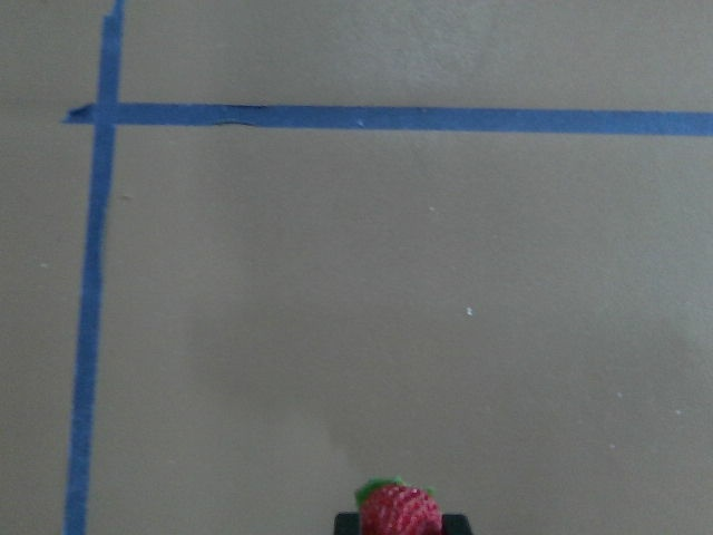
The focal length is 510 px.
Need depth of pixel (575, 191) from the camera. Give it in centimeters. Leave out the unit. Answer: 24.1
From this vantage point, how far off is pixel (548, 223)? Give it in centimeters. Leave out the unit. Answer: 24.1
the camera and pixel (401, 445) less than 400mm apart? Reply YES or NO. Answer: YES
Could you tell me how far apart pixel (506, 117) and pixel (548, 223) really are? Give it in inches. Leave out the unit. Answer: 2.1
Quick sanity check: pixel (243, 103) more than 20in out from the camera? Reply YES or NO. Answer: NO
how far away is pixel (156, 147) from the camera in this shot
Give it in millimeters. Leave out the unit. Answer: 256
